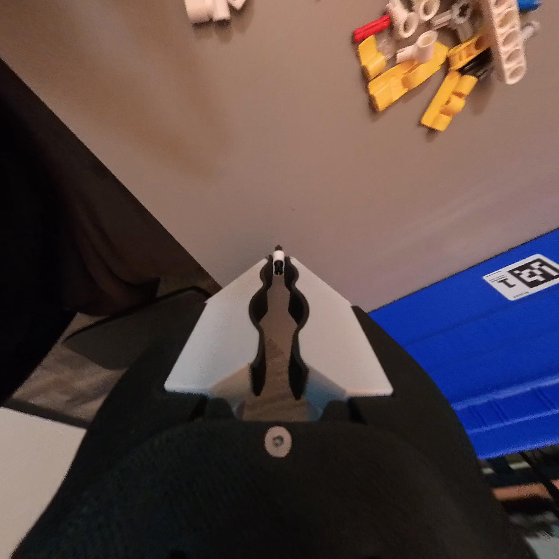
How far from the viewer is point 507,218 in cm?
18.2

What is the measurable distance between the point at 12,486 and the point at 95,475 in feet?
8.843

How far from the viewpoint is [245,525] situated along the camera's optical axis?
0.039m

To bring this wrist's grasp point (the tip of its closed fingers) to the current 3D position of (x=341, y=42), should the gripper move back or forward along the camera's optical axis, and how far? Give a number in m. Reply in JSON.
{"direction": "back", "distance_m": 0.041}

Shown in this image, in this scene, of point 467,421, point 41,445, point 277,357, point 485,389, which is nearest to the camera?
point 485,389

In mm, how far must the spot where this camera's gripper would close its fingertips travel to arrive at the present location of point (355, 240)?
70

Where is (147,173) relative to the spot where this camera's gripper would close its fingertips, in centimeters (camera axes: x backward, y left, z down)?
(1.1, 8.0, -5.0)

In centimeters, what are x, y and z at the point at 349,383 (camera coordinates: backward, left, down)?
(-6.6, -2.0, 2.9)

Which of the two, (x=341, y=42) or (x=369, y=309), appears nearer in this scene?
(x=341, y=42)

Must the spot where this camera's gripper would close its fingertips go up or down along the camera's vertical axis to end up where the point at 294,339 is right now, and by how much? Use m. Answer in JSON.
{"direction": "down", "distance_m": 0.035}

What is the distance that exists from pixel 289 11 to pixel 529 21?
4.53 inches

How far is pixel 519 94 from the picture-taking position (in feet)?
0.428

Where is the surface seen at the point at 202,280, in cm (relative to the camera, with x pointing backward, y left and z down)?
(-43.5, 14.2, 0.2)

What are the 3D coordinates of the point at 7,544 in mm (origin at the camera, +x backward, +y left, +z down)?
(-1470, 1705, 1658)

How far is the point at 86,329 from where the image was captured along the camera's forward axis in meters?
0.314

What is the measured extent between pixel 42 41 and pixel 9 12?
0.038 ft

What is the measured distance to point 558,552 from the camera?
338.0cm

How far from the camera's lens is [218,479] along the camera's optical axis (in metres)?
0.044

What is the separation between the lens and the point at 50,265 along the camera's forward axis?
8.72 inches

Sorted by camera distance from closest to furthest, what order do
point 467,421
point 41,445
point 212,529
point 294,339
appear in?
point 212,529 → point 294,339 → point 467,421 → point 41,445

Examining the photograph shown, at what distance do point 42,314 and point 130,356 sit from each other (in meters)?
0.137

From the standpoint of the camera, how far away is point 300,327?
8.5 centimetres

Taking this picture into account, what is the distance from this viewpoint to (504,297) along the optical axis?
7.01 inches

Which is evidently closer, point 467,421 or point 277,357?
point 467,421

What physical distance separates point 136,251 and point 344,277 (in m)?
0.225

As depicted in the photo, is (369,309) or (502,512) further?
(369,309)
